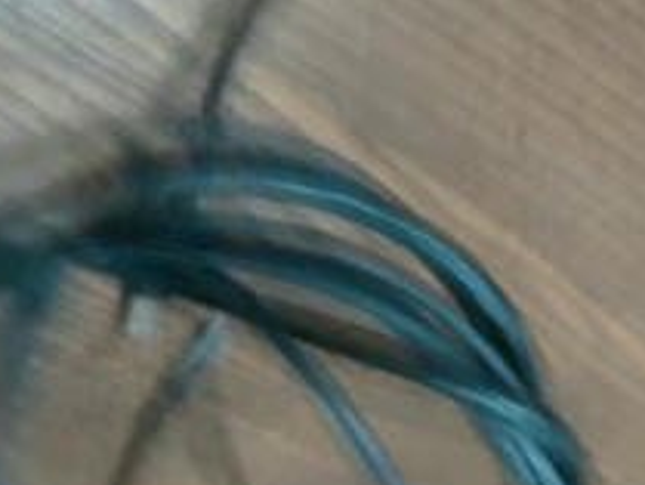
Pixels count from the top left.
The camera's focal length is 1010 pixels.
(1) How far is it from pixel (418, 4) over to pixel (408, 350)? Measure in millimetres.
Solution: 136
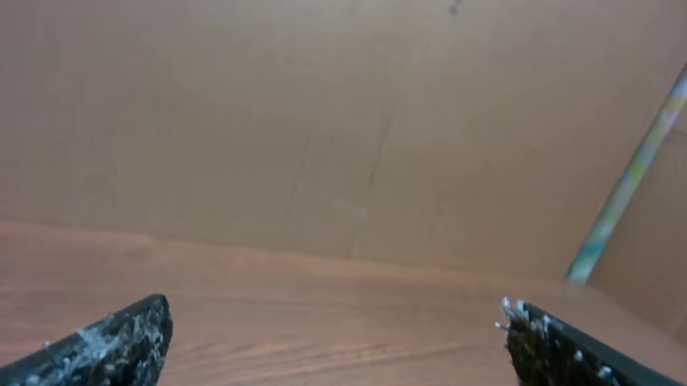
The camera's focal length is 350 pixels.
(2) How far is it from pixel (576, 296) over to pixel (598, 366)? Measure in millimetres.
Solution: 1010
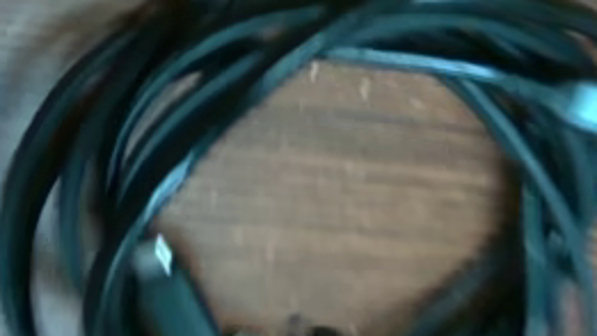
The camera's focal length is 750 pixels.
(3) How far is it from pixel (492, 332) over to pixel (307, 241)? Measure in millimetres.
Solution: 60
